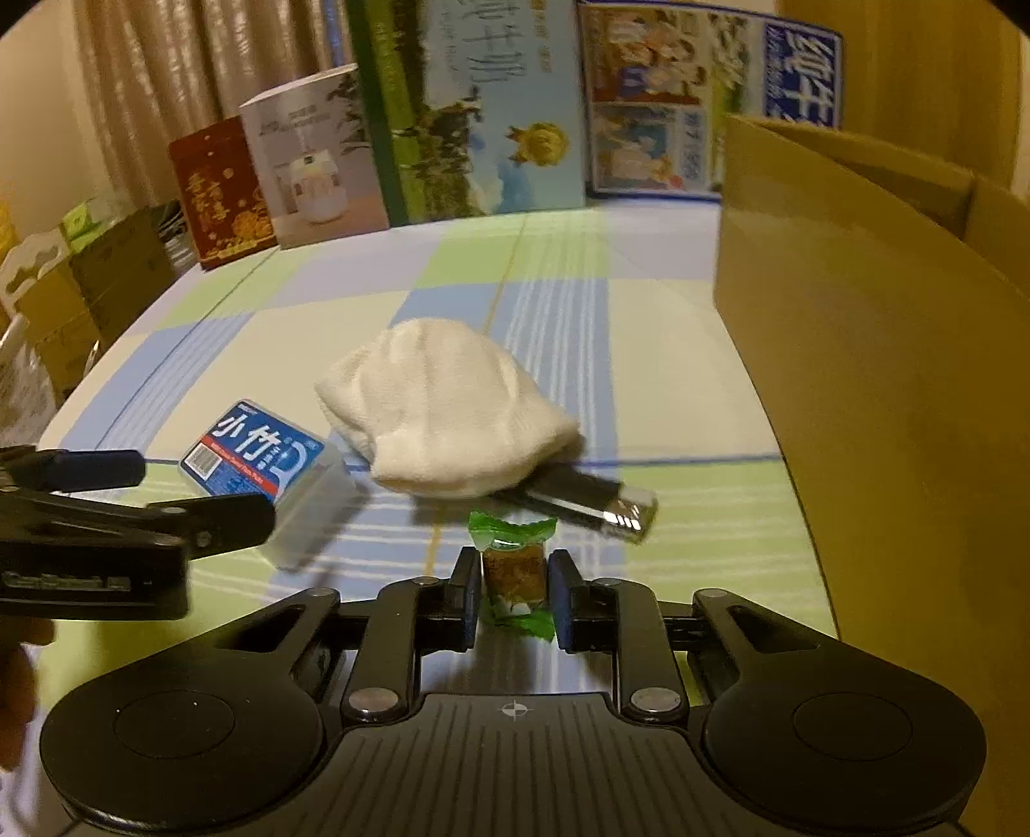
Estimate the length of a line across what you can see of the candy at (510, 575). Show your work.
Actual span ≈ 3.3 cm
Opposite edges: (509, 627), (512, 522)
Span in pixels = sqrt((512 - 509)^2 + (627 - 522)^2) = 105 px
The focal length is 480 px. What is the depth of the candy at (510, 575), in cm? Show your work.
Distance = focal length * actual span / span in pixels = 480 * 3.3 / 105 = 15.1 cm
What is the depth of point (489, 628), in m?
0.147
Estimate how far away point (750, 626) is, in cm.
7.7
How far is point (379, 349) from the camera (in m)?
0.200
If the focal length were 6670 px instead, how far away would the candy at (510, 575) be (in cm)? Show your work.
Distance = focal length * actual span / span in pixels = 6670 * 3.3 / 105 = 209.6 cm
